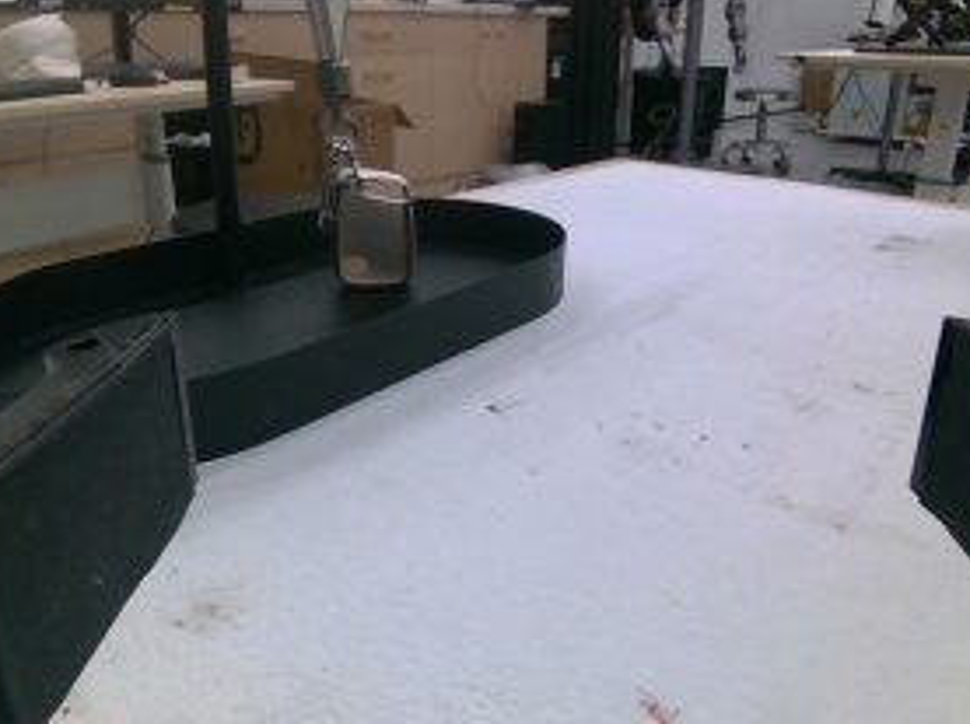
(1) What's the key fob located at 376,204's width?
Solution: 3.8 cm
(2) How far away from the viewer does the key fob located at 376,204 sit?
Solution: 37.8 cm
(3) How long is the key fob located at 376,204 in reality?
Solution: 6.0 cm
